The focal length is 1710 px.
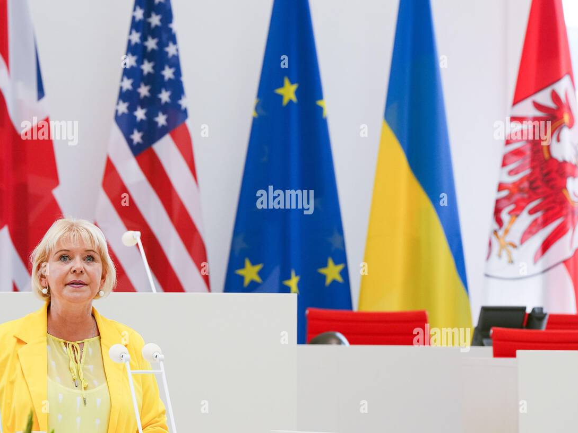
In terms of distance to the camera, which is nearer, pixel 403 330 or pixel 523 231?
pixel 403 330

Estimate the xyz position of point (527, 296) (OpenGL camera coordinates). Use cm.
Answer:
(186, -63, -1335)

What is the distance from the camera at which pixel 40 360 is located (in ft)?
15.1

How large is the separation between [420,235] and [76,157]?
8.93 ft

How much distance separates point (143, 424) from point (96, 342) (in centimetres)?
29

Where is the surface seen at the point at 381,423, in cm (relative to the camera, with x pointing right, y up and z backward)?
(44, -100, -825)

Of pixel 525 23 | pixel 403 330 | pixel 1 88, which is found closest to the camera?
pixel 403 330

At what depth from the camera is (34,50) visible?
11.9 m

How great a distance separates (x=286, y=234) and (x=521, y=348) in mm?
3874

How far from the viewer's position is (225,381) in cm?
675

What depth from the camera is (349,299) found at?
12.4m

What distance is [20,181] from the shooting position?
11.8m

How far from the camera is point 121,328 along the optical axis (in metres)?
5.01

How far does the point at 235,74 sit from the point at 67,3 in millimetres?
1416

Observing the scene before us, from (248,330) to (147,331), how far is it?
442 mm

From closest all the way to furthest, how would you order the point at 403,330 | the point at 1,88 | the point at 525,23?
the point at 403,330, the point at 1,88, the point at 525,23

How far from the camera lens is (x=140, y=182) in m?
12.0

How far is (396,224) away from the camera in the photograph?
12.4 metres

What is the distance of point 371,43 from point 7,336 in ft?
31.1

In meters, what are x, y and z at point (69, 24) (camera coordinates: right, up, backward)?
(-1.69, 1.48, -13.20)

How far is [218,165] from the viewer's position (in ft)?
44.1

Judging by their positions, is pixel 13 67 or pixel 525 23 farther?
pixel 525 23
